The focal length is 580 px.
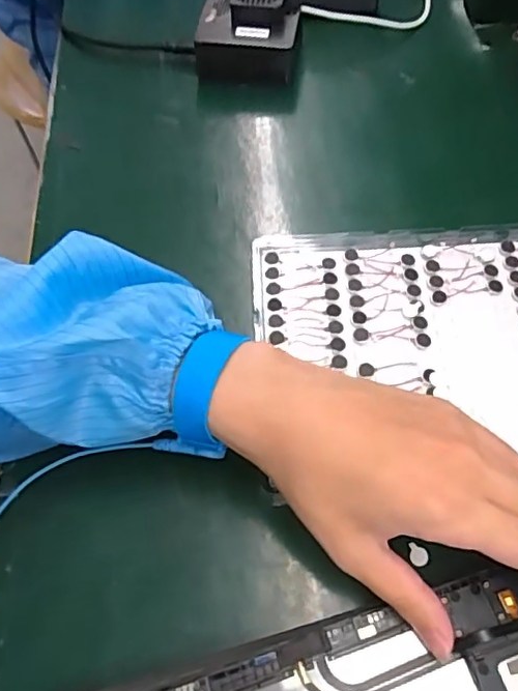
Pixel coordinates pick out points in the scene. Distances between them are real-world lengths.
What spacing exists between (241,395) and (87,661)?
0.144 meters

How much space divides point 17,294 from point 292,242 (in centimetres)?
17.3

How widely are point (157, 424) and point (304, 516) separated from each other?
0.080m

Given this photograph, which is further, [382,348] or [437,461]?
[382,348]

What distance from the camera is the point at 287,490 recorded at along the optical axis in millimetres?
253

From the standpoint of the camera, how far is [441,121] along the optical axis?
447 millimetres

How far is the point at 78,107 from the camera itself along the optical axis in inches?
18.83

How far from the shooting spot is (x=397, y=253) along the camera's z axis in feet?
1.213

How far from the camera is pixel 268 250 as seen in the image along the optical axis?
37.4 cm

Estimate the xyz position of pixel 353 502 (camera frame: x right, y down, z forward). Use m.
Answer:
(0.039, 0.065, 0.234)

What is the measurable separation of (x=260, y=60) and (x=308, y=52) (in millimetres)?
52

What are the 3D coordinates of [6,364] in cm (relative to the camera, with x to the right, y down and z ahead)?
(-10.5, 0.8, 24.8)

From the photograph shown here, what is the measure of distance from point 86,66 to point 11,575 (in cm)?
40.5

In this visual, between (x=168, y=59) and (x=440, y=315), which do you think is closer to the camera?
(x=440, y=315)

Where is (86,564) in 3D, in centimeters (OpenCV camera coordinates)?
(-8.6, 11.0, 29.1)

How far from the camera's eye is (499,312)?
34.7 centimetres

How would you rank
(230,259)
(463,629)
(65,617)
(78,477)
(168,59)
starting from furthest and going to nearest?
(168,59) > (230,259) > (78,477) > (65,617) > (463,629)

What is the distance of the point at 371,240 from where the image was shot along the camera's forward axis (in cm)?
37.4

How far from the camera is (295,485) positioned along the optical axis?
0.249 metres

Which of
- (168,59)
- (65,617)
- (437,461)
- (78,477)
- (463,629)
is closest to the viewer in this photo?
(437,461)

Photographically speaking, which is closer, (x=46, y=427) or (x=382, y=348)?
(x=46, y=427)

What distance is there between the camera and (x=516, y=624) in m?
0.250

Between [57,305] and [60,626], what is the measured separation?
0.152 metres
